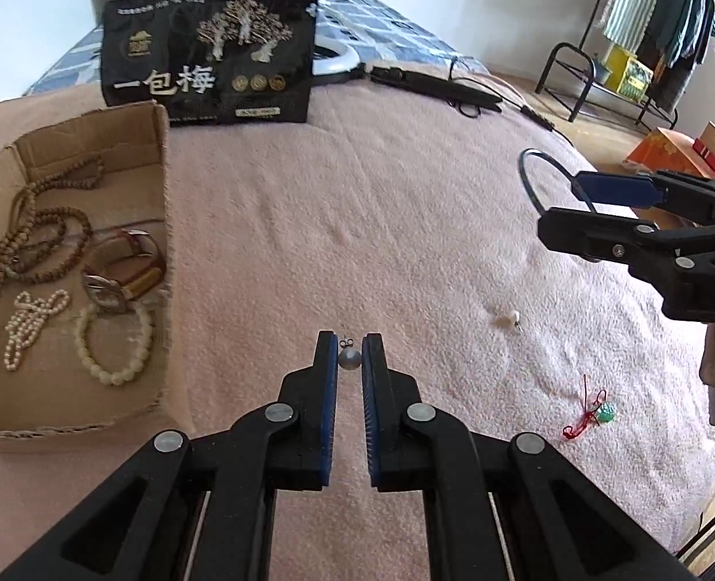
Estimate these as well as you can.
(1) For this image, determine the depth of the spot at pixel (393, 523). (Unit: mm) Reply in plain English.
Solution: The estimated depth of the spot at pixel (393, 523) from the camera is 161 millimeters.
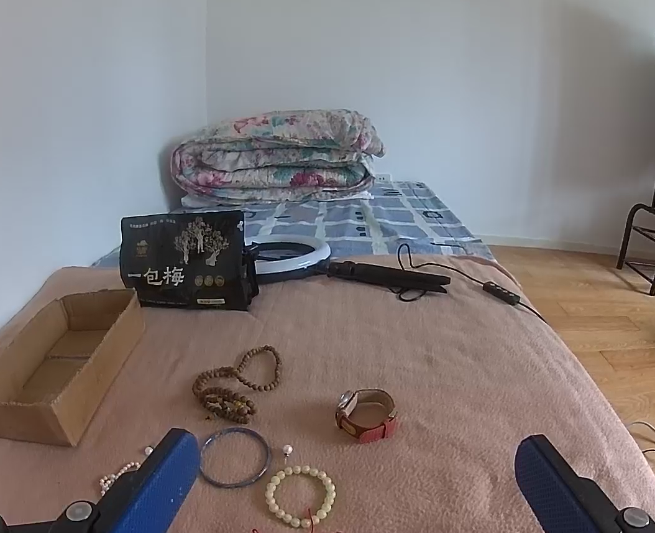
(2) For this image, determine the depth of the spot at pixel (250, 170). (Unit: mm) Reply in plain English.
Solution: The estimated depth of the spot at pixel (250, 170) from the camera is 1301 millimeters.
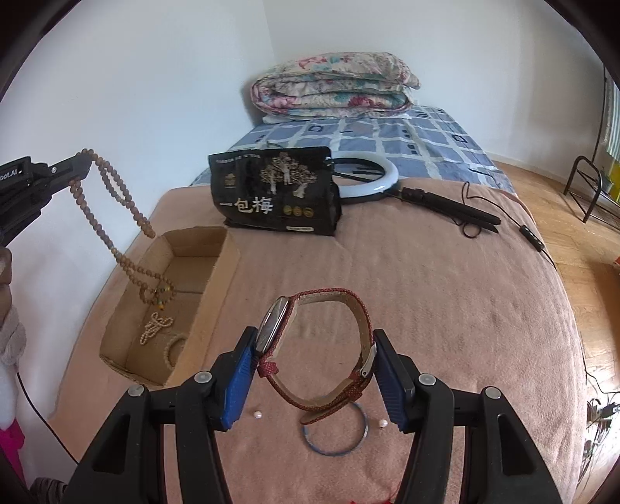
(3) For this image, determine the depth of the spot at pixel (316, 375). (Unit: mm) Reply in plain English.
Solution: The estimated depth of the spot at pixel (316, 375) from the camera is 256 millimeters.
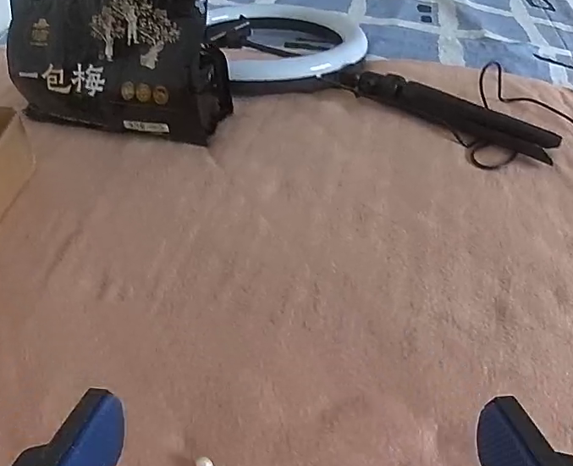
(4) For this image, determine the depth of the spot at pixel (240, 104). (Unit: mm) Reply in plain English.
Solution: The estimated depth of the spot at pixel (240, 104) from the camera is 513 millimeters.
